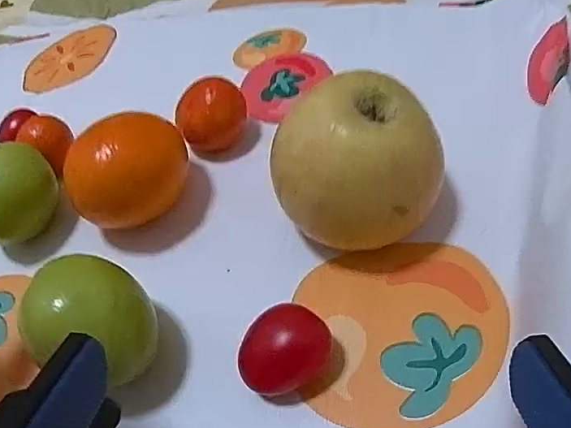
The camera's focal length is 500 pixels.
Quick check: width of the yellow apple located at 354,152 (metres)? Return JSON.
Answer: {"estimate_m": 0.07}
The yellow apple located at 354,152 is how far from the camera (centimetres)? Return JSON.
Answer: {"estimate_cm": 17}
